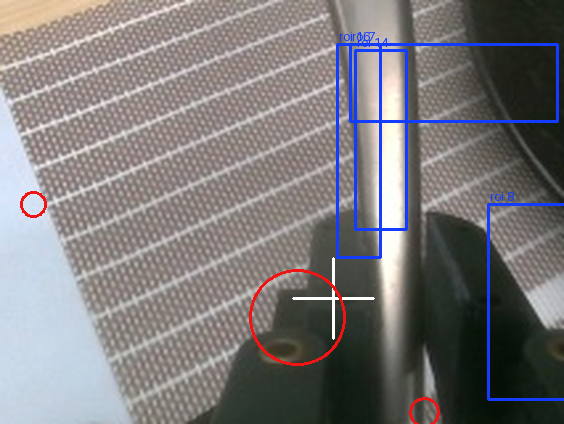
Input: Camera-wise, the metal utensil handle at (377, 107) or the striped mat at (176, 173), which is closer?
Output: The metal utensil handle
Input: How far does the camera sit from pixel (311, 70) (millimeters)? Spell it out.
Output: One hundred ninety-one millimetres
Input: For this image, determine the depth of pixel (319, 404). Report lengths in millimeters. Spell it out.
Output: Sixty millimetres
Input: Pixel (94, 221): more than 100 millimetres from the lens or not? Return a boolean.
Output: True
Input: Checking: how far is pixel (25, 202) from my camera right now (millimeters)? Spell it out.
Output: One hundred seventy-seven millimetres
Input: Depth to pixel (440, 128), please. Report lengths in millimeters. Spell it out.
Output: One hundred eighty-three millimetres
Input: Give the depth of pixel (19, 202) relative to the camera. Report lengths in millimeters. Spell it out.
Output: One hundred seventy-seven millimetres
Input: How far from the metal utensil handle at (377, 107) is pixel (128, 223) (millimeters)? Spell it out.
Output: One hundred millimetres
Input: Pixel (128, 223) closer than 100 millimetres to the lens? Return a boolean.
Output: False
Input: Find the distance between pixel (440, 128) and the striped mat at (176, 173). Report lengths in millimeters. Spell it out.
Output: Eighty-five millimetres
